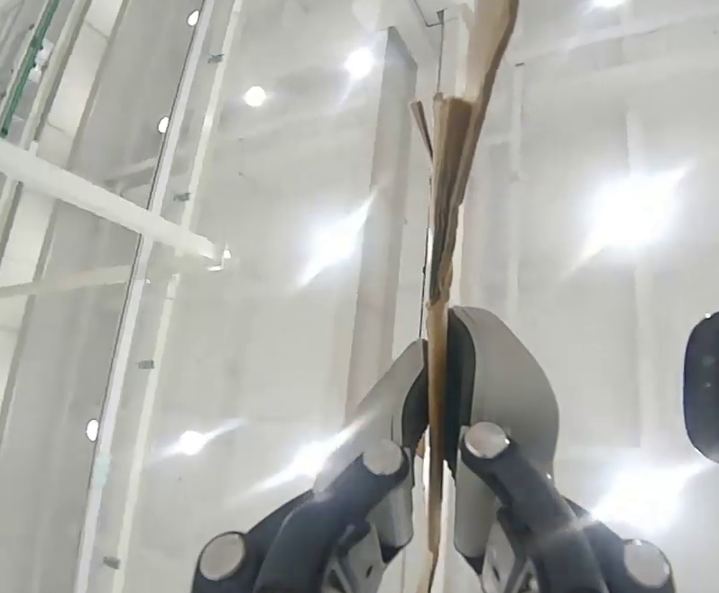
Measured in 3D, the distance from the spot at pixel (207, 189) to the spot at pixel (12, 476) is 3.18m.
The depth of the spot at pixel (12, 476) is 3.99m.
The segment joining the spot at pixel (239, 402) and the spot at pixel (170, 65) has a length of 3.57m.
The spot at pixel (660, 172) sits 3.20m from the camera.
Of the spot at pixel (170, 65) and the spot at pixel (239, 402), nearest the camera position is the spot at pixel (239, 402).
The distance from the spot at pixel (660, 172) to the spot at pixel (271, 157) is 3.34m.
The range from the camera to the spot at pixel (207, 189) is 4.33m.
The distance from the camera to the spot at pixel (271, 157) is 4.24m.
